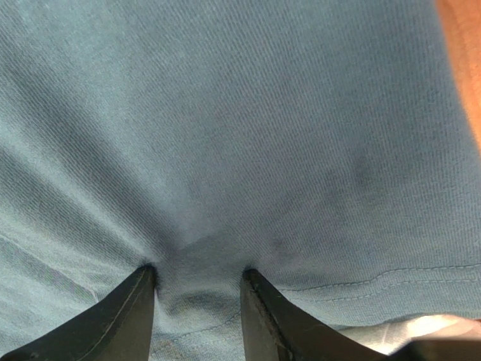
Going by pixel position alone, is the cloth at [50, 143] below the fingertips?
no
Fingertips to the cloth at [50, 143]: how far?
6.9 cm
